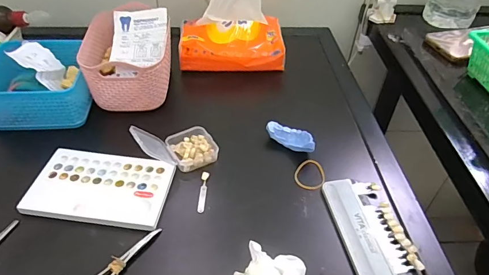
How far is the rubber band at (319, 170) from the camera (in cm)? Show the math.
Edge pixels: (293, 176), (325, 176)
Real size ≈ 4.0 cm
Size in the image = 325 − 293 = 32 px
Focal length ≈ 370 px
Depth = focal length × real size ÷ size in the image = 370 × 4.0 ÷ 32 = 46.2 cm
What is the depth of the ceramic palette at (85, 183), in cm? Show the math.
Edge pixels: (33, 180), (166, 198)
Real size ≈ 15.7 cm
Size in the image = √((166 − 33)² + (198 − 180)²) = 134 px
Depth = focal length × real size ÷ size in the image = 370 × 15.7 ÷ 134 = 43.4 cm
